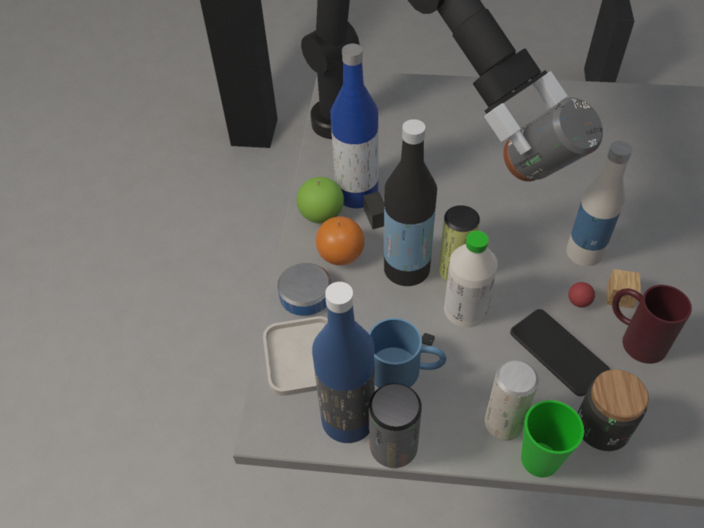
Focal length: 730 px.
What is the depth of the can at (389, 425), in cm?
90.5
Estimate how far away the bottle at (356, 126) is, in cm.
113.4
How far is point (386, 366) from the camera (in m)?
0.996
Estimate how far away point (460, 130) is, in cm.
139.6
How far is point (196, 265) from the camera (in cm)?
221.3
